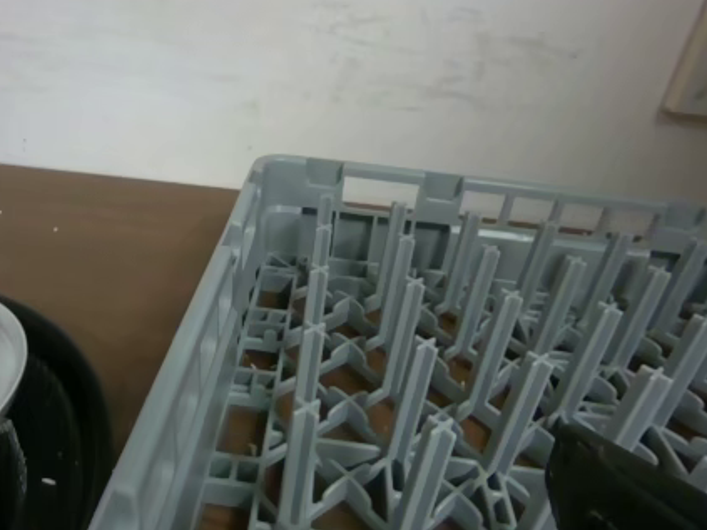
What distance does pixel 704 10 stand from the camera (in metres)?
0.556

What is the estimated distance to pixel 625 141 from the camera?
62.0cm

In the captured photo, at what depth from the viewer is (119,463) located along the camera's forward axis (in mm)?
167

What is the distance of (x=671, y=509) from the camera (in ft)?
0.238

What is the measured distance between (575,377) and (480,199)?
202mm

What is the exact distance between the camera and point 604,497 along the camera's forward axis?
0.085 metres

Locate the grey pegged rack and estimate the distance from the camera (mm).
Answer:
[450,188], 455 mm

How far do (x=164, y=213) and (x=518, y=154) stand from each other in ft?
1.277

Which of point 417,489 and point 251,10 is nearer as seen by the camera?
point 417,489

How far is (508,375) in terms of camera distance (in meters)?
0.374

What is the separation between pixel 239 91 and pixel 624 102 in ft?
1.317

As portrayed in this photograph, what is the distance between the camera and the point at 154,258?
470 mm

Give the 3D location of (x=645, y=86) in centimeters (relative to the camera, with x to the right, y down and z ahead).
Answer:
(29.4, -18.3, 59.1)

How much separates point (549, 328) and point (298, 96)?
13.65 inches

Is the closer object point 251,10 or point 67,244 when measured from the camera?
point 67,244

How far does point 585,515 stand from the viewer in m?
0.090

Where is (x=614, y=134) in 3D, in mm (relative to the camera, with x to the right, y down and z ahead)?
(274, -140, 615)

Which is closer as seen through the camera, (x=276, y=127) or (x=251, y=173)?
(x=251, y=173)
